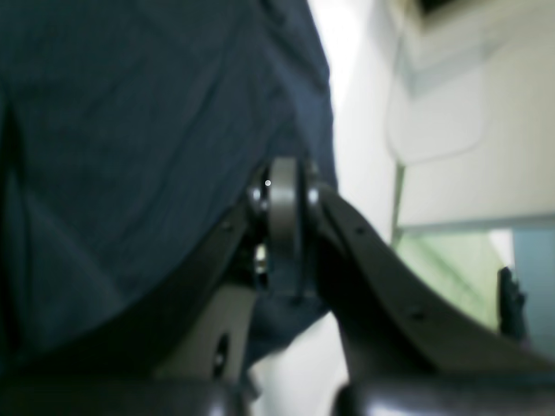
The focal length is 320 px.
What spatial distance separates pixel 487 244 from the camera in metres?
0.784

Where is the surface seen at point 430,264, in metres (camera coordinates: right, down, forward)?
(0.237, 0.088, 0.475)

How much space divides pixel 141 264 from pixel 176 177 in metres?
0.055

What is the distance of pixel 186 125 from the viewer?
0.667 ft

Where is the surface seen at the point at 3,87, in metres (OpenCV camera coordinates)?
(-0.117, -0.052, 0.140)

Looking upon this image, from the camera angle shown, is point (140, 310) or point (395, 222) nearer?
point (140, 310)

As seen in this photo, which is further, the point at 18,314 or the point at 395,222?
the point at 395,222

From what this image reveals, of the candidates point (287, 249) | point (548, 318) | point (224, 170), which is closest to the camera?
point (287, 249)

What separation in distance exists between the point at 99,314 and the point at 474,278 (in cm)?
71.4

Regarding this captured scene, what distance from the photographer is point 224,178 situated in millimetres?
218

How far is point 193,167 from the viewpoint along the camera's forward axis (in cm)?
20.3

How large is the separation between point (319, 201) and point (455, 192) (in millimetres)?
327

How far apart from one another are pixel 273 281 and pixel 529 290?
4.393ft

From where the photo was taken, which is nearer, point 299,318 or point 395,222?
point 299,318

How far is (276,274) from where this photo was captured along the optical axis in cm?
10.3

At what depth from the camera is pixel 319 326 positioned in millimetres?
275

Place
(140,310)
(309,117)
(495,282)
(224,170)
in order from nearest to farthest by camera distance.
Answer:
(140,310) → (224,170) → (309,117) → (495,282)

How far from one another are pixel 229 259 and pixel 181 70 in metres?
0.172

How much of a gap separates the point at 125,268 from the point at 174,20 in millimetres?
158

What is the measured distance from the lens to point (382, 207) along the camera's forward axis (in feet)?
1.277

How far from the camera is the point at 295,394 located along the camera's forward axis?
24.4cm

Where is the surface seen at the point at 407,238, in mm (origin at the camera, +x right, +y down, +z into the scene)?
(178, 41, 422)

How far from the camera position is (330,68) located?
338 mm
